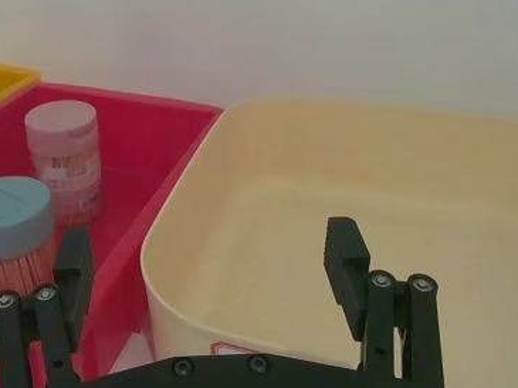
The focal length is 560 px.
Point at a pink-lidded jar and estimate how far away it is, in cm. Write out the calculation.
Position in the image: (63, 128)
Edges: (35, 167), (99, 158)
Span in the image = √((99 − 35)² + (167 − 158)²) = 65 px
Actual span ≈ 4.5 cm
Depth = focal length × actual span / span in the image = 560 × 4.5 / 65 = 38.8 cm
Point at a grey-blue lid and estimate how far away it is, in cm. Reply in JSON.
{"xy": [3, 216], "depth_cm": 28.3}
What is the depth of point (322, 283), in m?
0.36
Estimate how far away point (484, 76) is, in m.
0.45
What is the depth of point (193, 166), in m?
0.34
